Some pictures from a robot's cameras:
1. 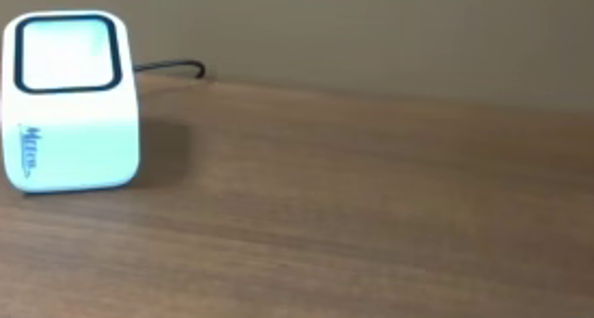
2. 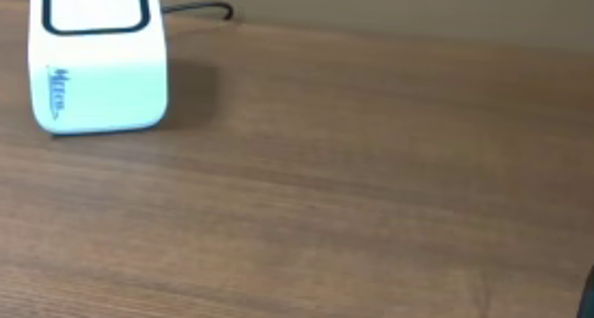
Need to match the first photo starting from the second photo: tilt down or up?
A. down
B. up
B
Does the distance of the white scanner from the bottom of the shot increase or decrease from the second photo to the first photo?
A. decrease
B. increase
A
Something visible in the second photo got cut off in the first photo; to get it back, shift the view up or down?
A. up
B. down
B
